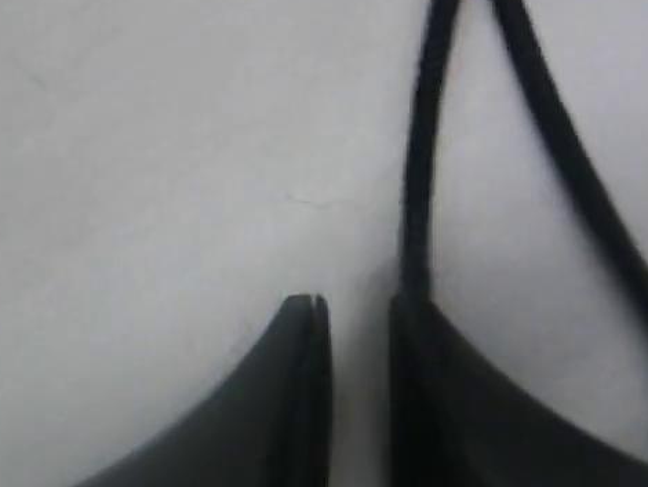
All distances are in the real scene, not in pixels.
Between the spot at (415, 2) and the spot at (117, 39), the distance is 7.1 centimetres.
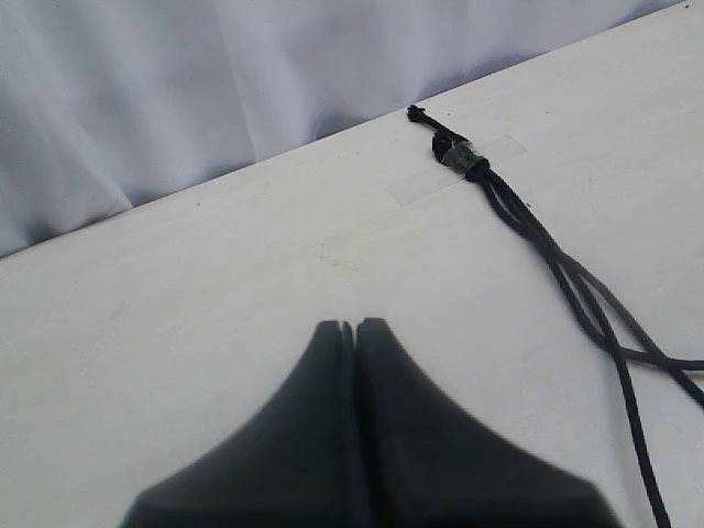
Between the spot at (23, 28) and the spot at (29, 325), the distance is 23.9 centimetres.
